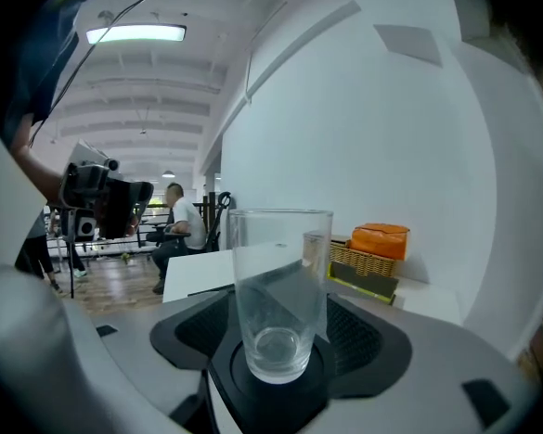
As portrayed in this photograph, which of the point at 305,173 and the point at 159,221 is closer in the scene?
the point at 305,173

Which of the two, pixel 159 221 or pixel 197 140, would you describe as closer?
pixel 159 221

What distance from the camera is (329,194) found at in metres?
0.565

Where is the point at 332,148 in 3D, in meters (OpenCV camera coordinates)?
(0.261, -0.295, 0.538)

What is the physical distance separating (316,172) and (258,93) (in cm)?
109.3

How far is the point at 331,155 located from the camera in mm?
546

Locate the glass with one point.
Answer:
(277, 289)

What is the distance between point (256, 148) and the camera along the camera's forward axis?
109.4 centimetres

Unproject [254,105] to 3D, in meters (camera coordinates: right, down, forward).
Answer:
(-0.161, -1.050, 1.114)

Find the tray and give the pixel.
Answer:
[266,404]

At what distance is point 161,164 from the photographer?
399.1 centimetres

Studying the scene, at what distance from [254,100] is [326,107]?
92.7 cm

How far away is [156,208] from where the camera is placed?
8.969 feet

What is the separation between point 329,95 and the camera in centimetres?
51.4

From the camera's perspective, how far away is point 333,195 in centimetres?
55.0

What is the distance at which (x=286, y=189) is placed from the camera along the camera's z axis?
2.632ft

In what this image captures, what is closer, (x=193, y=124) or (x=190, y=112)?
(x=190, y=112)

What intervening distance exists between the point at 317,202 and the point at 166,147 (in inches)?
211.41

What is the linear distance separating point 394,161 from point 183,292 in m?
0.699
